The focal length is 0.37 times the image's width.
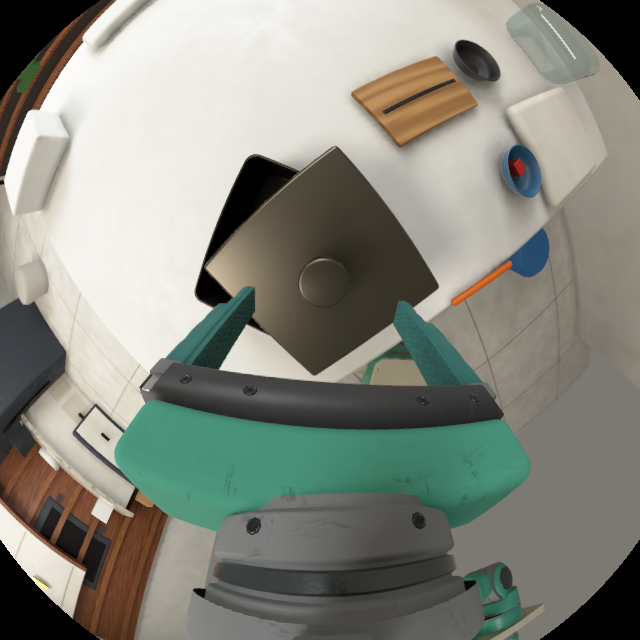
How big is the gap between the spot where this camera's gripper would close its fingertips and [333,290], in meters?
0.043

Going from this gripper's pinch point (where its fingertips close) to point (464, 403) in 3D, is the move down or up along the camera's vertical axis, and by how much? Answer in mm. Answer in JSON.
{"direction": "down", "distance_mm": 44}

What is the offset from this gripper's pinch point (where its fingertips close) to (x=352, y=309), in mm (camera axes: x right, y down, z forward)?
(37, -1, 95)

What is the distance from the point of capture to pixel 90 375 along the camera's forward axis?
1528mm

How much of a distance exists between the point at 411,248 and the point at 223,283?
0.806 feet

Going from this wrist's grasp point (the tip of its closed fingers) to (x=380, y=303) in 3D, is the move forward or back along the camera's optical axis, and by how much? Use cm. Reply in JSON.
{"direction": "forward", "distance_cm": 9.1}

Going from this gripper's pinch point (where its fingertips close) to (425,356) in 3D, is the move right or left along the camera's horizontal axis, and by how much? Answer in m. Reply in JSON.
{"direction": "right", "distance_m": 0.064}

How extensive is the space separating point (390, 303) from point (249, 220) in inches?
8.16

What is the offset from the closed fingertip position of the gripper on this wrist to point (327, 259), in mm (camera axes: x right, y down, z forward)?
(2, -49, 24)

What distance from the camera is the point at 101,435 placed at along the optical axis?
5.106 feet

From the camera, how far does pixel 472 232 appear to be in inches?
14.28

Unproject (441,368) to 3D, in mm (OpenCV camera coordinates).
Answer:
(70, 28, 120)

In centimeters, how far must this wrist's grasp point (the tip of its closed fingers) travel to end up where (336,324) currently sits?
10.8

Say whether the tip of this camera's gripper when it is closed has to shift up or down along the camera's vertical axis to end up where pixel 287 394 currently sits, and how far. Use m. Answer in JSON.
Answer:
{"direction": "down", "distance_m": 0.037}

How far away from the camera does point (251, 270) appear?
11.07 inches

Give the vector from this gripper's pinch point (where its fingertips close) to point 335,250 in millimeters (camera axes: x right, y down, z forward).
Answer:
(13, -70, 63)

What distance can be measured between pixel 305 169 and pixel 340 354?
9.81 inches

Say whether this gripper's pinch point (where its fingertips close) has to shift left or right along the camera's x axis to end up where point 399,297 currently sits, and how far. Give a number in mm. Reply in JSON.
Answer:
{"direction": "right", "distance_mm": 99}

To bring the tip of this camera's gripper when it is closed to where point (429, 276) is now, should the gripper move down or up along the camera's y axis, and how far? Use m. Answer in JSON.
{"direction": "up", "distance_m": 0.044}

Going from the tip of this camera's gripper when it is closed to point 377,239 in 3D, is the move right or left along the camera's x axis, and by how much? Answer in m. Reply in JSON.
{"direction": "right", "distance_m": 0.063}
